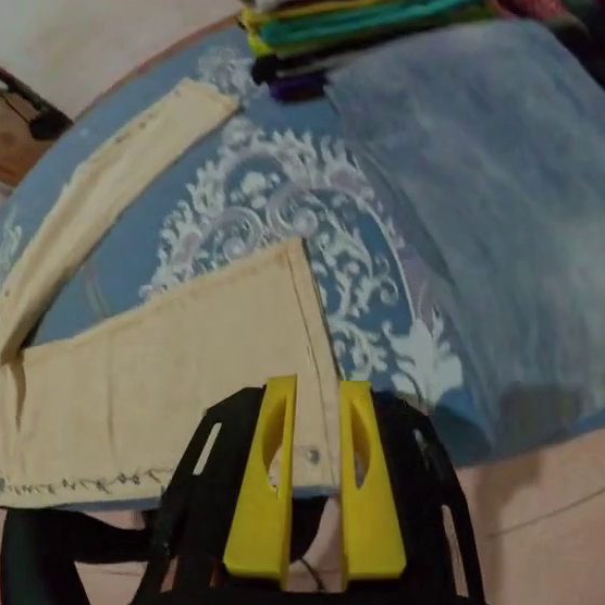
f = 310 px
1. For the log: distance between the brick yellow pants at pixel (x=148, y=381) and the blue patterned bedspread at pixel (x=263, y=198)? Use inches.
10.5 inches.
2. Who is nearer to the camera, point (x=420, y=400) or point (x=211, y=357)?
Point (x=420, y=400).
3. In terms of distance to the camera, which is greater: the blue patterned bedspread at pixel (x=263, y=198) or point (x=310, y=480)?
The blue patterned bedspread at pixel (x=263, y=198).
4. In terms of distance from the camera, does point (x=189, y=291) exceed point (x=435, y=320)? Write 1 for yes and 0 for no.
1
